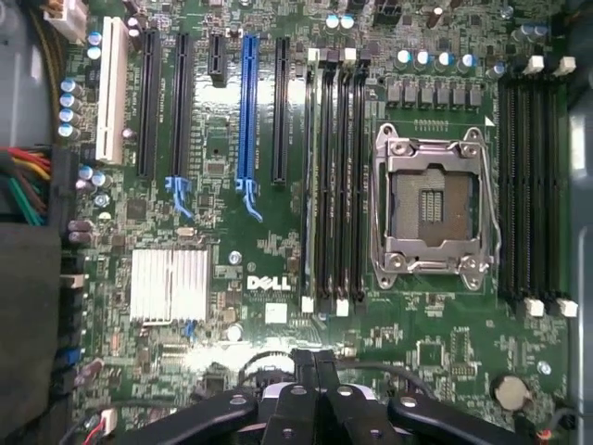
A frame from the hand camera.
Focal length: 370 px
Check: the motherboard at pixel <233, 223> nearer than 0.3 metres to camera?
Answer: yes
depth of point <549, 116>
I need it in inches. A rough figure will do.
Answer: 9 inches
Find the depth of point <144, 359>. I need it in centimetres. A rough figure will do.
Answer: 22 centimetres
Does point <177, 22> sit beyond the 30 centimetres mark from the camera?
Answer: no
